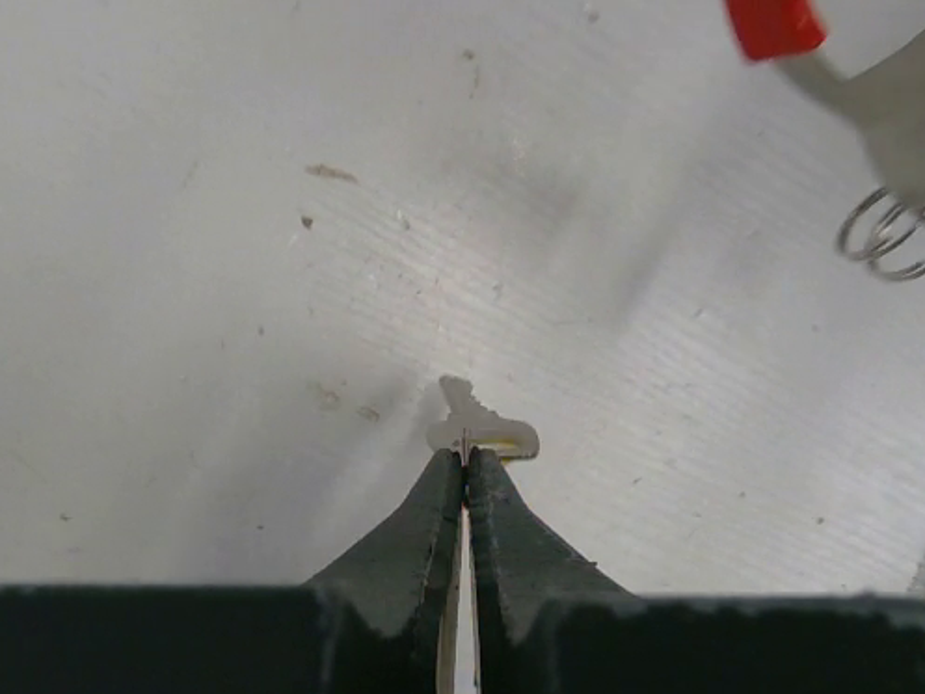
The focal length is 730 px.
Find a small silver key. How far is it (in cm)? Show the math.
Pixel: (481, 419)
Opposite edges: (448, 415), (538, 437)
Apparent size = √((538 - 448)² + (437 - 415)²) = 93 px
Actual size ≈ 2.9 cm
Distance from the camera = focal length × actual size / apparent size = 730 × 2.9 / 93 = 22.8 cm
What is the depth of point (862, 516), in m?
0.242
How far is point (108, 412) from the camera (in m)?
0.210
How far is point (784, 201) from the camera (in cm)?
24.0
